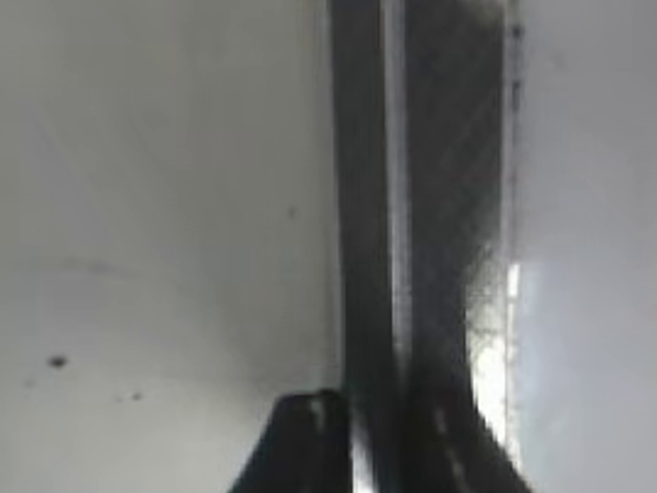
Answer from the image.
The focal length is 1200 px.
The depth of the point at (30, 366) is 4.8 inches.
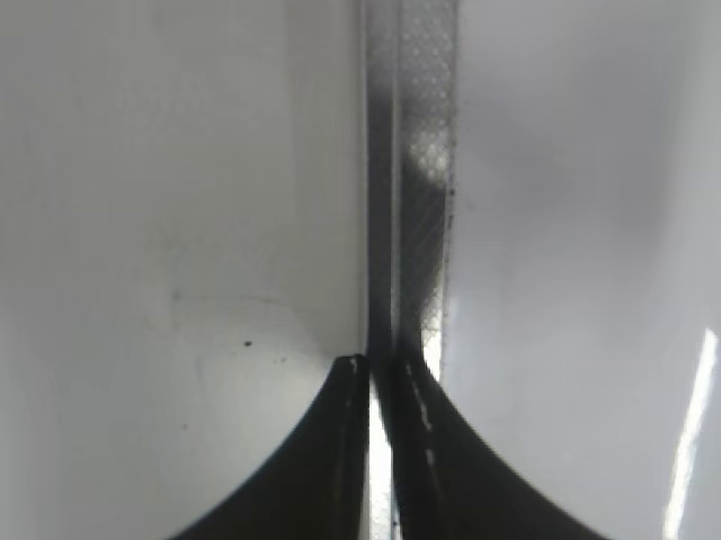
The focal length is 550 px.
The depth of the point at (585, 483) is 5.3 inches.
